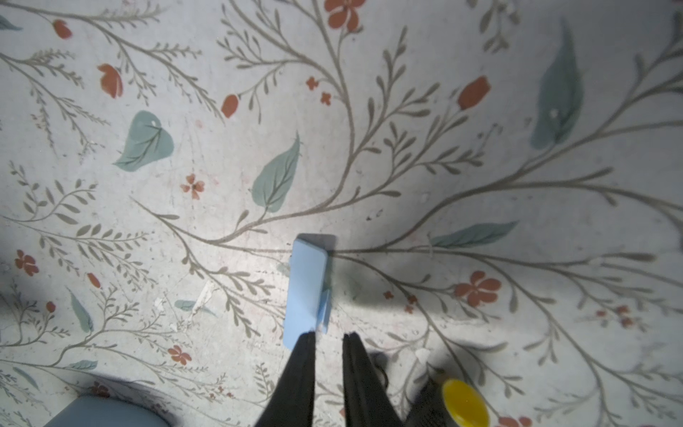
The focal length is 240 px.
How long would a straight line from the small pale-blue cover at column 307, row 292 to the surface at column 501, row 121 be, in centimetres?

9.7 cm

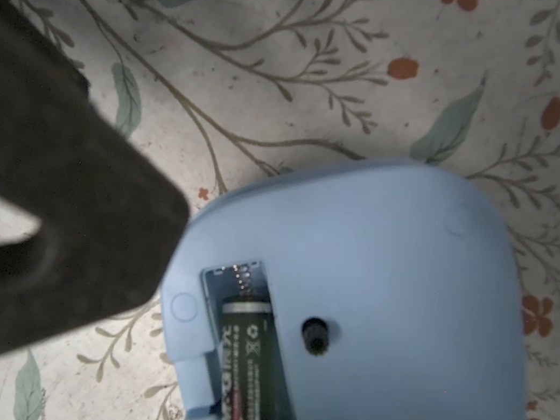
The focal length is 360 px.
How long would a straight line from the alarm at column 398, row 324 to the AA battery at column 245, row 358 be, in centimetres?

3.8 cm

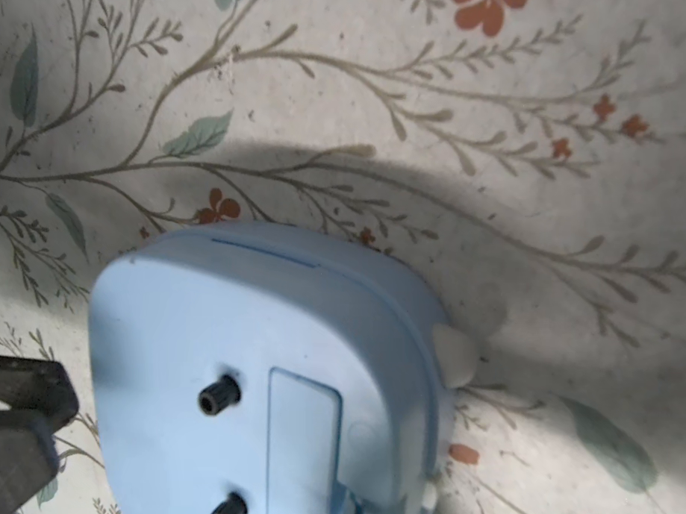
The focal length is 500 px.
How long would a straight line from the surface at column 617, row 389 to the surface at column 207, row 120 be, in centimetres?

12.6 cm

